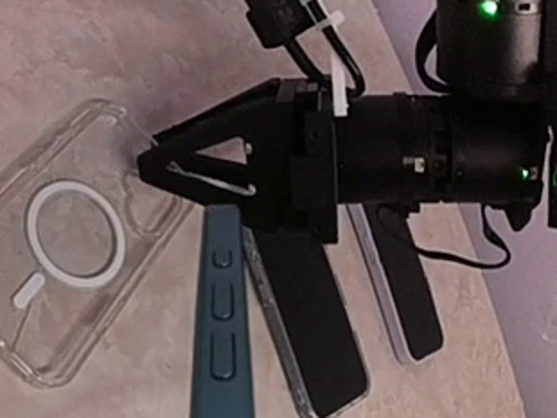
[INFO] depth reading for the spot at pixel (548, 162): 29.1 centimeters
[INFO] depth reading for the spot at pixel (428, 217): 62.0 centimeters
[INFO] depth reading for the spot at pixel (360, 124): 30.1 centimeters
[INFO] depth reading for the spot at pixel (331, 103): 29.2 centimeters
[INFO] depth reading for the spot at pixel (317, 83): 30.8 centimeters
[INFO] depth reading for the spot at pixel (139, 366): 29.4 centimeters
